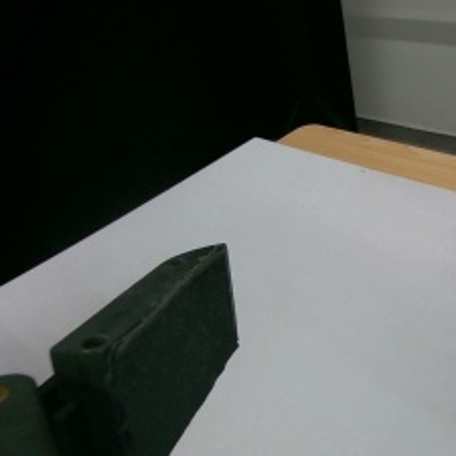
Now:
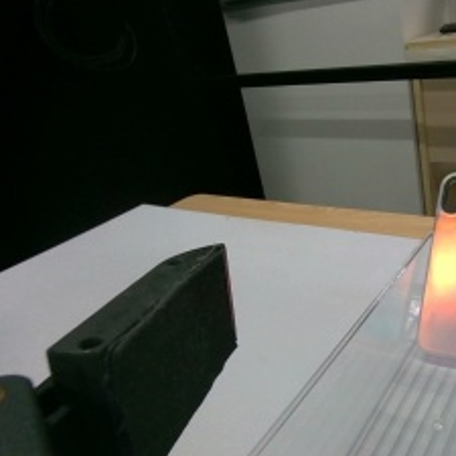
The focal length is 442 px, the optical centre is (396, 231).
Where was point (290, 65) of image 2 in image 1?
out of view
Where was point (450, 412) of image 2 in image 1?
out of view
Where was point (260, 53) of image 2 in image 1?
out of view
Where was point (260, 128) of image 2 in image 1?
[350, 27]
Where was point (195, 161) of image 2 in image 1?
[282, 63]
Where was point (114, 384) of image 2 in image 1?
on the gripper
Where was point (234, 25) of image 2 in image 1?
out of view
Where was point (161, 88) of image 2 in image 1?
out of view
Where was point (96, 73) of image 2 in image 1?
out of view
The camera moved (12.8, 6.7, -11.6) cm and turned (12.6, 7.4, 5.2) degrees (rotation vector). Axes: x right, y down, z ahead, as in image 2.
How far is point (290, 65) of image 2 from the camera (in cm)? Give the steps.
Same point in image 1: out of view, so can't triangulate
Estimated depth ≈ 162.3 cm
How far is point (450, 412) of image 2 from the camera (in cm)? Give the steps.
Same point in image 1: out of view, so can't triangulate
Estimated depth ≈ 28.8 cm
